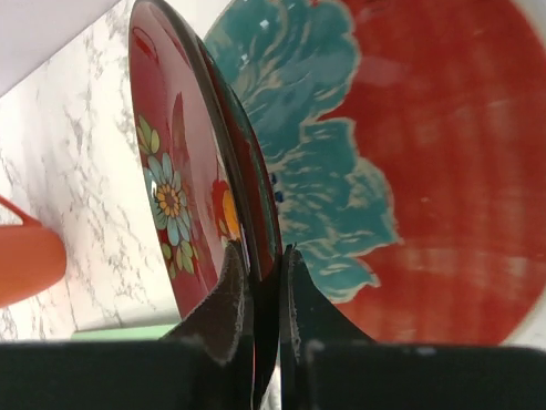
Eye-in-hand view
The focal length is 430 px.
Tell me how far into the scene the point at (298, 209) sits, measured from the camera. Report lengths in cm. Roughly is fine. around 24 centimeters
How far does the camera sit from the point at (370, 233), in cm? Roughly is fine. around 22 centimeters
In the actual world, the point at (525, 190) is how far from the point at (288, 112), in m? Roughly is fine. around 0.12 meters
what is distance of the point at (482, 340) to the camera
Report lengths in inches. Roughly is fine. around 7 inches
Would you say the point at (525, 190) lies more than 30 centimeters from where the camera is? no
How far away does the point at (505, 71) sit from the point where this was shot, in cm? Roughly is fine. around 17 centimeters
